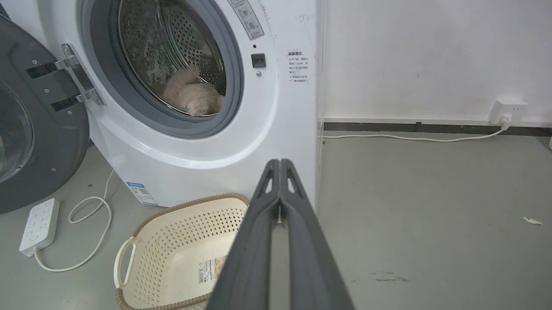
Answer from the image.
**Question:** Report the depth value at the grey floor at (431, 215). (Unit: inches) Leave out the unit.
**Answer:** 25.2

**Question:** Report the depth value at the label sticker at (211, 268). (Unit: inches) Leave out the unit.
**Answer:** 23.9

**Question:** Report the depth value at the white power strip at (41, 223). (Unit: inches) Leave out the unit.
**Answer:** 30.5

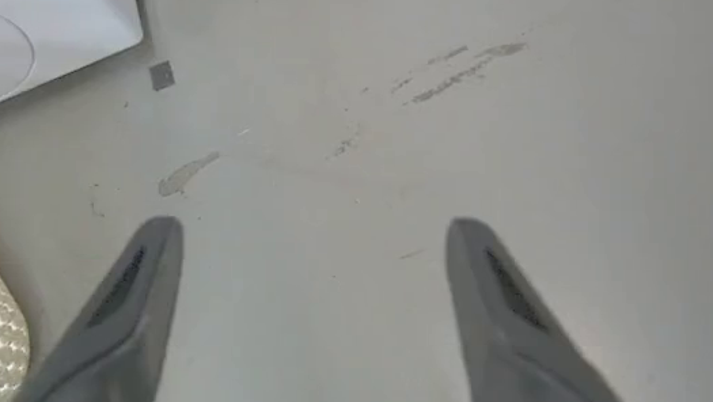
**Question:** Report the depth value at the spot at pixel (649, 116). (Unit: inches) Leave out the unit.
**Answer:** 18.0

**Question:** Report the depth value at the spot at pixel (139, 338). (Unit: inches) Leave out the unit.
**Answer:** 3.7

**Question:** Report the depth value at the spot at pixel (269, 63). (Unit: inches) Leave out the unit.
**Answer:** 19.5

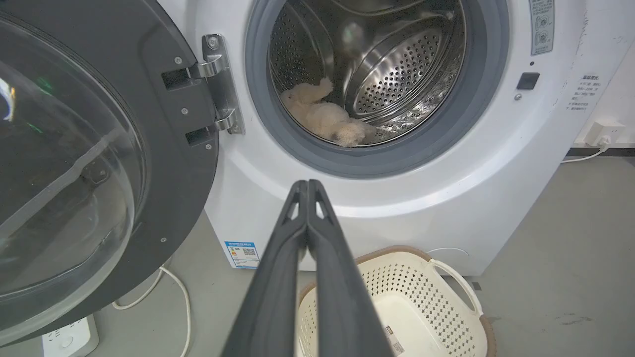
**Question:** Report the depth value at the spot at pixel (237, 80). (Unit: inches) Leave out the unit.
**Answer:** 14.2

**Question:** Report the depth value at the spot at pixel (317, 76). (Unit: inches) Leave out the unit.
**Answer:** 22.3

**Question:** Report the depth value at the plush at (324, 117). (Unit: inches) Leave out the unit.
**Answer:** 21.5

